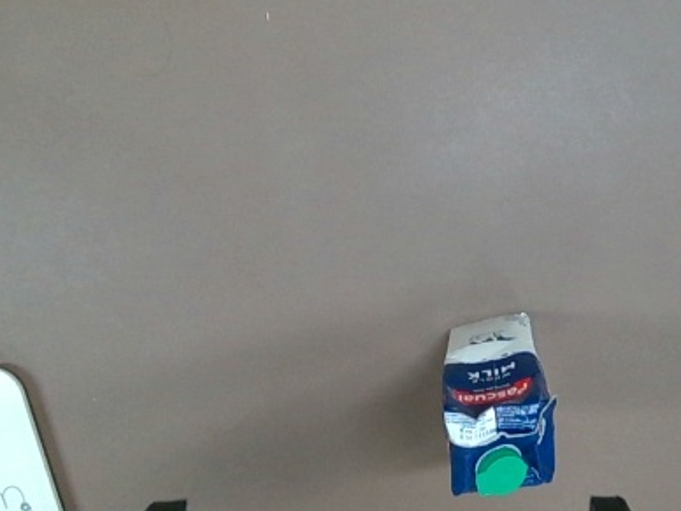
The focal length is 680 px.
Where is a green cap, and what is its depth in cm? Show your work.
Location: (502, 469)
Edges: (476, 469), (527, 469)
Size in pixels = 527 − 476 = 51 px
Actual size ≈ 3.4 cm
Distance = focal length × actual size / size in pixels = 680 × 3.4 / 51 = 45.3 cm
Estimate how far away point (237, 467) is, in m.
0.655
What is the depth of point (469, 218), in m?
0.625
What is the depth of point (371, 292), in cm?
63.4
